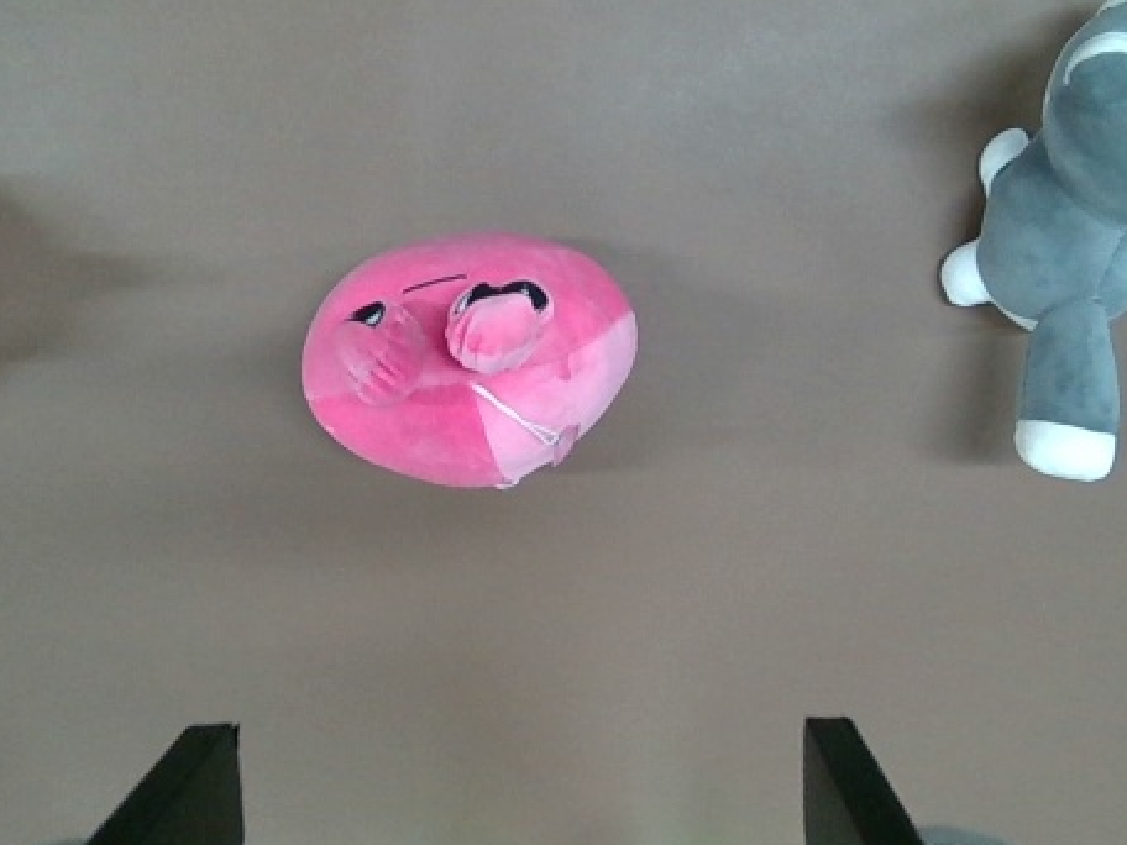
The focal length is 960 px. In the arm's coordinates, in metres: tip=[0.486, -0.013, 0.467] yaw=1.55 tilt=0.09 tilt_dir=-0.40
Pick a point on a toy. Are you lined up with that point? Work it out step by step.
Toy: pixel (468, 354)
Spot straight below the gripper: (580, 371)
Error right in the image ≈ -0.049 m
Error up in the image ≈ 0.020 m
Image right, in the arm's axes = (cos(yaw), sin(yaw)) = (cos(1.55), sin(1.55)) = (0.021, 1.000)
Image up, in the arm's axes = (-sin(yaw), cos(yaw)) = (-1.000, 0.021)
Move = error right × image right + error up × image up = -0.049 × (0.021, 1.000) + 0.020 × (-1.000, 0.021) = (-0.021, -0.049) m
Goal = tip + move = (0.486, -0.013) + (-0.021, -0.049) = (0.465, -0.062) m
Distance to move = √((-0.021)² + (-0.049)²) = 0.053 m
Lined up (within 0.02 m)? 0.053 ≥ 0.02, so no
